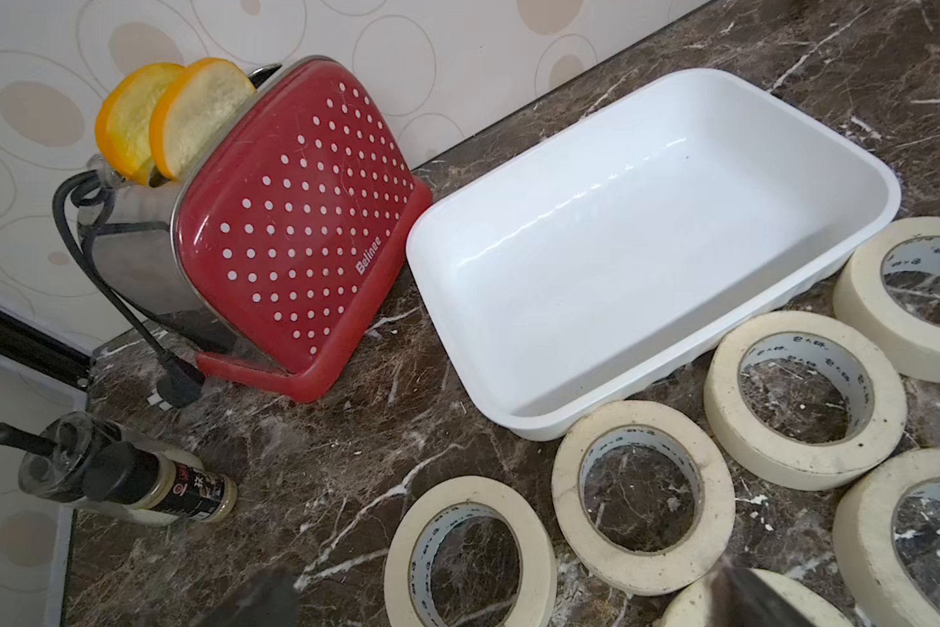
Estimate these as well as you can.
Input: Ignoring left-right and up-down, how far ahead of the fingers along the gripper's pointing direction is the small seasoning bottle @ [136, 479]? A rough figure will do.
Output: 18 cm in the pointing direction.
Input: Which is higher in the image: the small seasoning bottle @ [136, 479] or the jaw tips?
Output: The small seasoning bottle @ [136, 479] is higher in the image.
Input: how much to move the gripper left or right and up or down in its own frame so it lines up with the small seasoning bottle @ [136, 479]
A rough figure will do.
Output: It's 27 cm to the left and 14 cm down.
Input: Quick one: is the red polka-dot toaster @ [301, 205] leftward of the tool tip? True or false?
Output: true
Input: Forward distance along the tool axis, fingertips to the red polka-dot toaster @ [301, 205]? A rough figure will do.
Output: 31 cm along the approach axis.
